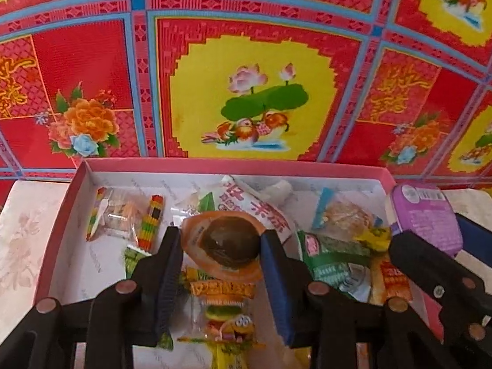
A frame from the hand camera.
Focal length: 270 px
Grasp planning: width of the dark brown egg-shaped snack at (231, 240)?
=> 2.5 cm
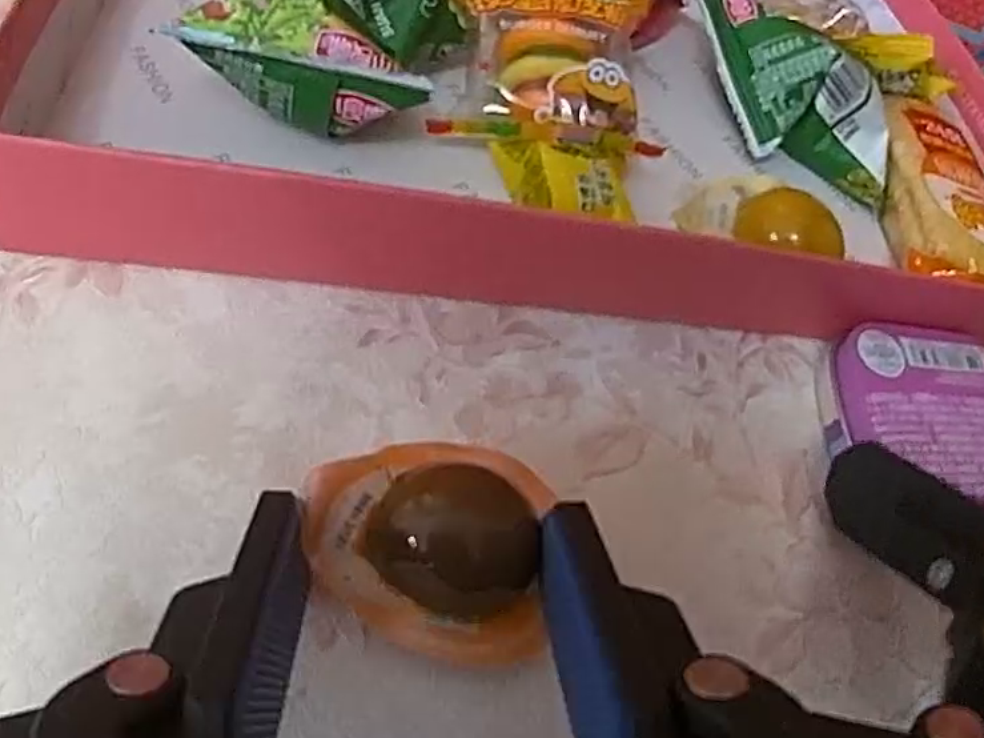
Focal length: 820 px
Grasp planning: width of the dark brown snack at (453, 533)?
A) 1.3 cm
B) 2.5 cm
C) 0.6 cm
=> B
